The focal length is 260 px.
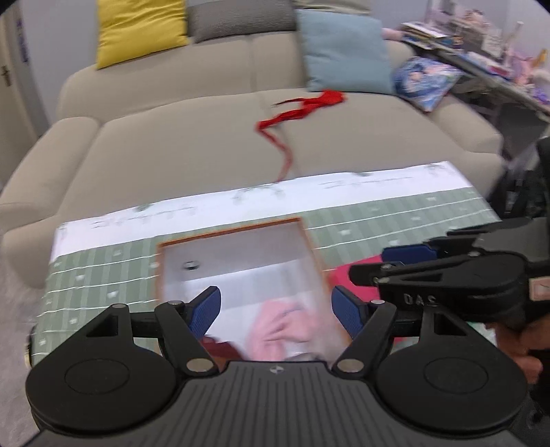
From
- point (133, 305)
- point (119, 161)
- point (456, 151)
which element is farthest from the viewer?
point (456, 151)

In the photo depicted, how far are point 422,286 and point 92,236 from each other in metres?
0.617

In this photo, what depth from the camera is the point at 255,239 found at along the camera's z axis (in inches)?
14.91

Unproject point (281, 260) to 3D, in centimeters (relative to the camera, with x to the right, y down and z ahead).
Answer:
(1.0, 5.4, 43.8)

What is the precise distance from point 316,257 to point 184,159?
50.3 centimetres

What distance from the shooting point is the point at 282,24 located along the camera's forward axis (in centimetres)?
88.5

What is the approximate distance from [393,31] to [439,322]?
161.1 cm

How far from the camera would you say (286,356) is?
338 mm

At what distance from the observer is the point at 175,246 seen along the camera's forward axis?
0.346m

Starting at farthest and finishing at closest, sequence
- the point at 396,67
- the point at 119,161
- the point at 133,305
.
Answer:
the point at 396,67, the point at 119,161, the point at 133,305

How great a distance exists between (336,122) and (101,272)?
775 mm

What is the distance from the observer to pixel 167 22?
760 mm

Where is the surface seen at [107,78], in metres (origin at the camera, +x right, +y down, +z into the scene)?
(-0.748, -0.669, 0.808)

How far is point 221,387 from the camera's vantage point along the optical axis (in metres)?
0.050

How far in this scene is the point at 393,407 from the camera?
4.1 cm

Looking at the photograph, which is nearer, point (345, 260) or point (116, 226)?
point (345, 260)

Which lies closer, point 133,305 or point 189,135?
point 133,305

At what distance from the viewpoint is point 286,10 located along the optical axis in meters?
0.852

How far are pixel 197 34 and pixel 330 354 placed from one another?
1216mm

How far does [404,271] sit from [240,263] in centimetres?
32.0

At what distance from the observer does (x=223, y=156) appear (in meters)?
0.661

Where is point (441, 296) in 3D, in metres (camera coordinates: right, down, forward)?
(0.074, 0.030, 0.095)

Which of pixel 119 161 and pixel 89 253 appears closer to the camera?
pixel 89 253
